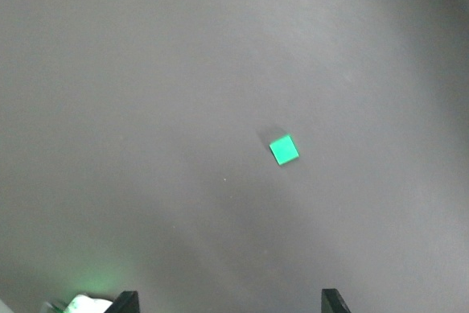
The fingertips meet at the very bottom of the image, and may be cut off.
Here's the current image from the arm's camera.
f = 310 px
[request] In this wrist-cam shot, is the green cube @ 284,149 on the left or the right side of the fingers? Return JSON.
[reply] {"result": "right"}
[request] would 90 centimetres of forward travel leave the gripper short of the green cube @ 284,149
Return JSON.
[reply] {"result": false}
